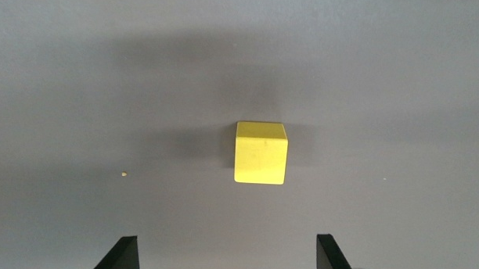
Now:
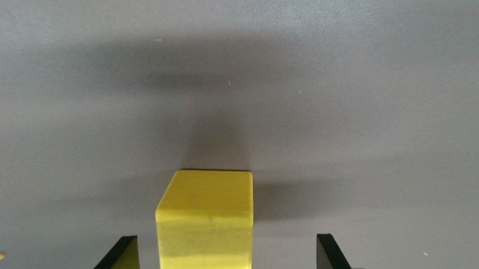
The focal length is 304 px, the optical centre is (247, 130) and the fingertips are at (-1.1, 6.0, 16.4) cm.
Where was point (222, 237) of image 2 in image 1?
[270, 153]
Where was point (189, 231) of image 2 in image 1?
[253, 149]
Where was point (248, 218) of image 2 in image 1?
[285, 142]
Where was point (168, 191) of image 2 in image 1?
[238, 130]
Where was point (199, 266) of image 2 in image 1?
[256, 169]
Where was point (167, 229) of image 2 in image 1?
[241, 148]
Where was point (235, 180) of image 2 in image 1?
[274, 126]
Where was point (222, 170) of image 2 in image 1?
[265, 122]
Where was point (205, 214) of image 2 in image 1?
[263, 139]
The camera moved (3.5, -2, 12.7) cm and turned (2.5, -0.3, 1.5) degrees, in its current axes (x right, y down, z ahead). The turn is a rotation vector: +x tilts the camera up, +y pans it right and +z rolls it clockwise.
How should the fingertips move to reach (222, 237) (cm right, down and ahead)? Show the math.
Same point in image 1: (270, 153)
Lens distortion: small
Corrected for the turn = (270, 153) rotated by (-2.5, 0.3, -1.5) degrees = (272, 166)
Disparity in y = 166 - 237 = -71 px
Pixels from centre = 166 - 130 = 36 px
Depth = (focal length · move down - pixels from centre · move ahead) / disparity = (304 · (-2) - 36 · 12.7) / (-71) = (-608 - 457.2) / (-71) = -1065.2 / (-71) = 15.0 cm
Right of the camera = (x - centre x) · depth / focal length = (222 - 247) · 15.0 / 304 = -1.2 cm
Down from the camera = (y - centre y) · depth / focal length = (237 - 130) · 15.0 / 304 = 5.3 cm
Offset = (right, down, depth) - fingertips = (-1.2, 5.3, 15.0) - (-1.1, 6.0, 16.4) = (-0.1, -0.7, -1.4) cm
Between the fingers? yes
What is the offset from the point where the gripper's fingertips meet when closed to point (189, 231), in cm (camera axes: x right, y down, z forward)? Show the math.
Same point in image 1: (253, 149)
Lens distortion: small
Corrected for the turn = (253, 149) rotated by (-2.5, 0.3, -1.5) degrees = (255, 162)
Disparity in y = 162 - 231 = -69 px
Pixels from centre = 162 - 130 = 32 px
Depth = (focal length · move down - pixels from centre · move ahead) / disparity = (304 · (-2) - 32 · 12.7) / (-69) = (-608 - 406.4) / (-69) = -1014.4 / (-69) = 14.7 cm
Right of the camera = (x - centre x) · depth / focal length = (189 - 247) · 14.7 / 304 = -2.8 cm
Down from the camera = (y - centre y) · depth / focal length = (231 - 130) · 14.7 / 304 = 4.9 cm
Offset = (right, down, depth) - fingertips = (-2.8, 4.9, 14.7) - (-1.1, 6.0, 16.4) = (-1.7, -1.1, -1.7) cm
Between the fingers? maybe
